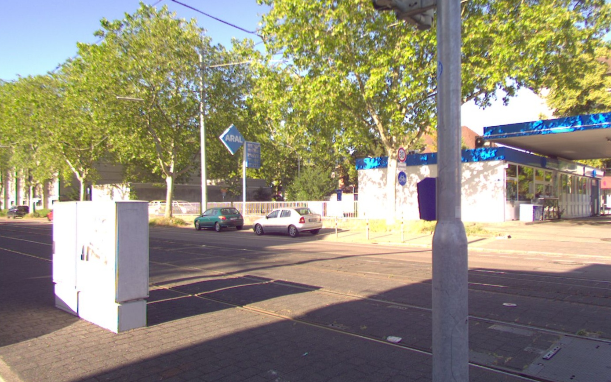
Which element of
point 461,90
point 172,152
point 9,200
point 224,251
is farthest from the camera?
point 9,200

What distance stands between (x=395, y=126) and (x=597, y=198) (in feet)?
97.5

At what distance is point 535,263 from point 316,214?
501 inches

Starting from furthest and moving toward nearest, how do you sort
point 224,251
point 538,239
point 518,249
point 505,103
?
point 505,103, point 538,239, point 518,249, point 224,251

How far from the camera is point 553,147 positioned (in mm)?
25964

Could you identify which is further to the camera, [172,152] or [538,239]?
[172,152]

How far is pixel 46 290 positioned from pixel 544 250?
13.4 meters

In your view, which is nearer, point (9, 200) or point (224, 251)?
point (224, 251)

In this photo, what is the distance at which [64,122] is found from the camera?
43945 mm

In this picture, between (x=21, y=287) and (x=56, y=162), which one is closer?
(x=21, y=287)

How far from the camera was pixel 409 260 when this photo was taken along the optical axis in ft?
35.1

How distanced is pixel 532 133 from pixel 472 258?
40.6 feet

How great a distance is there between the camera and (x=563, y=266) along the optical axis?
9.36m

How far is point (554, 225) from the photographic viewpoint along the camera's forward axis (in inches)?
857

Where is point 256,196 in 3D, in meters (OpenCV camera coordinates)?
(-5.97, 0.73, 55.20)

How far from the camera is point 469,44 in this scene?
1914 mm

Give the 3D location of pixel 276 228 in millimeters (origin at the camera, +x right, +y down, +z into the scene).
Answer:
(-1401, 1855, 22150)

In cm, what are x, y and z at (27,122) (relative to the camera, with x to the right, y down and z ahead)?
(-2618, -624, 4326)

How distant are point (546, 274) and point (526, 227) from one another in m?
13.8

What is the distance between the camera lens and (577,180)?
110ft

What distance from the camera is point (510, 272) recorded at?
830 cm

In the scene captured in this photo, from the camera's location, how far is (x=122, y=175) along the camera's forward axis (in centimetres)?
6727

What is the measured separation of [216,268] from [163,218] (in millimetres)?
31274
